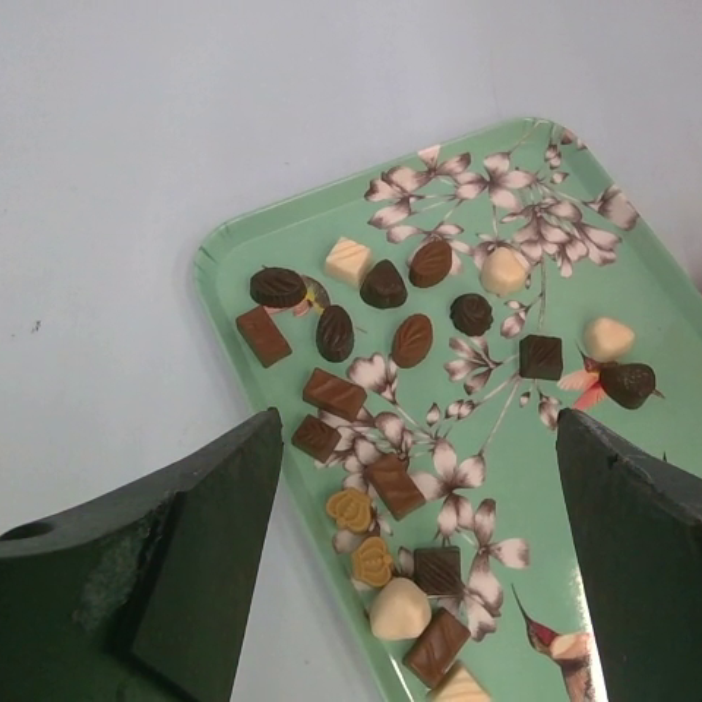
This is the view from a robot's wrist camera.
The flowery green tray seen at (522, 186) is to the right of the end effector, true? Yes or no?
Yes.
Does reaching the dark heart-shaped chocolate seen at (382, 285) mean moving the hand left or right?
Left.
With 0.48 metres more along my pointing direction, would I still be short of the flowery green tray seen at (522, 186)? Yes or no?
No.
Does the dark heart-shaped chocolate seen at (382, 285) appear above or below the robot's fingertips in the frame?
Above.
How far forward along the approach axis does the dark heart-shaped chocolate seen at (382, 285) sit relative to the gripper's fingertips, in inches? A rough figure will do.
Approximately 7 inches.
